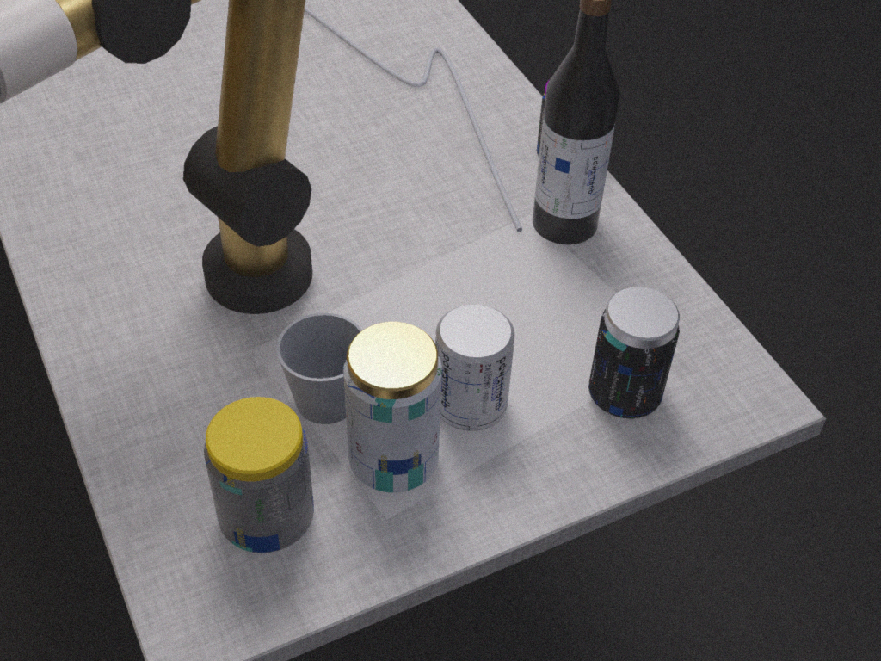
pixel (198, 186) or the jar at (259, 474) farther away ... pixel (198, 186)
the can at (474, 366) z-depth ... 107.0 cm
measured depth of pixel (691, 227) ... 244.2 cm
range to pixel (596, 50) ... 116.2 cm
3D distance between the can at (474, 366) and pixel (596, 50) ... 34.7 cm
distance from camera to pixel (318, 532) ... 106.7 cm
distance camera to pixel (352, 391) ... 100.6 cm
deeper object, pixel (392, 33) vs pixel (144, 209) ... pixel (392, 33)
